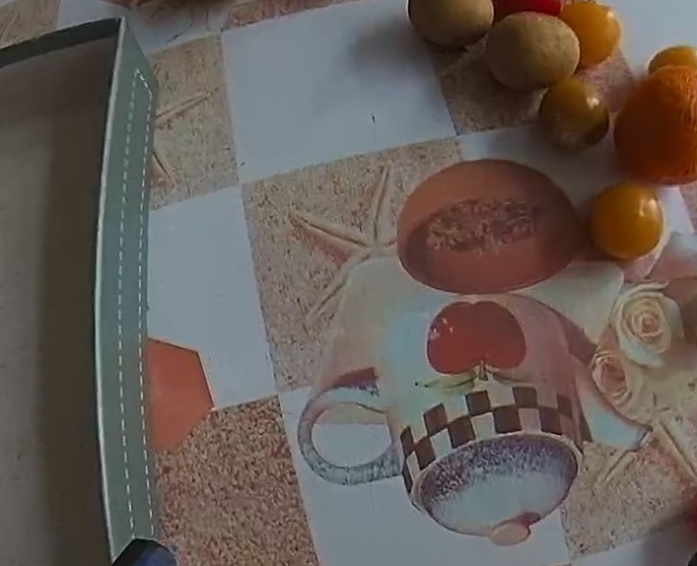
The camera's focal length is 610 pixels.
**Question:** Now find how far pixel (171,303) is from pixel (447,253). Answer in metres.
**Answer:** about 0.079 m

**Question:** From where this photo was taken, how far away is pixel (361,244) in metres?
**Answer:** about 0.170 m

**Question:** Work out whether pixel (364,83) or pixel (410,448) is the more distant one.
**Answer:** pixel (364,83)

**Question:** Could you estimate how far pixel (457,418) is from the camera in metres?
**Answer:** about 0.154 m

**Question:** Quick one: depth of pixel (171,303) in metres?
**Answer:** about 0.170 m

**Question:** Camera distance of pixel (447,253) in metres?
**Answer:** about 0.167 m

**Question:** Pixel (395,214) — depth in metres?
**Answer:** about 0.172 m

